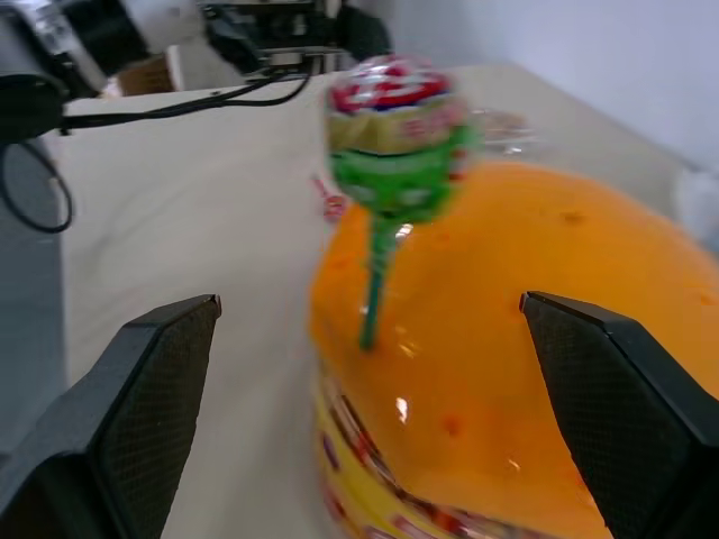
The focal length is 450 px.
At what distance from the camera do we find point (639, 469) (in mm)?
64

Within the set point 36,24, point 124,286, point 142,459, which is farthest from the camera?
point 124,286

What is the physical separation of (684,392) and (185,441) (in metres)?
0.082

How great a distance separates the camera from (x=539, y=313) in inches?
3.89

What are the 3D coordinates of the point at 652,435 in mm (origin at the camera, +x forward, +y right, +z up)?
(62, 43, -24)

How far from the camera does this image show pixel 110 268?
1.313ft

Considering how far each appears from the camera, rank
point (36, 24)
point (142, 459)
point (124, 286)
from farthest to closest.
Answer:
point (124, 286)
point (36, 24)
point (142, 459)

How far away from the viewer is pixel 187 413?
8.2 cm

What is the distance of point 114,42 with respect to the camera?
301 millimetres

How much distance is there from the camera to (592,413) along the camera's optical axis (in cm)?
7.6

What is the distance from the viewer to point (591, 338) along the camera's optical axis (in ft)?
0.250

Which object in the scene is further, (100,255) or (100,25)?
(100,255)

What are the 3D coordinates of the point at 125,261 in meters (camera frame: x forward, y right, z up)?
(0.408, -0.211, 0.005)

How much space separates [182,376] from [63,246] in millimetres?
412

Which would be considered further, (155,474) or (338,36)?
(338,36)

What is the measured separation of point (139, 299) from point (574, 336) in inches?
14.74

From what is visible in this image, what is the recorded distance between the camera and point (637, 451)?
0.065 meters

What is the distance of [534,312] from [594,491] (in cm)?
3.9

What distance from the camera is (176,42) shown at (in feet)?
1.095

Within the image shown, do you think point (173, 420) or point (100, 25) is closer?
point (173, 420)

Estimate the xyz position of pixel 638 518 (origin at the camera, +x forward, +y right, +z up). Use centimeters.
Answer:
(6.5, 4.3, -3.8)

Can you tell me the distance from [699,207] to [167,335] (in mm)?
597

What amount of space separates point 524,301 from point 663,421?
4.8cm
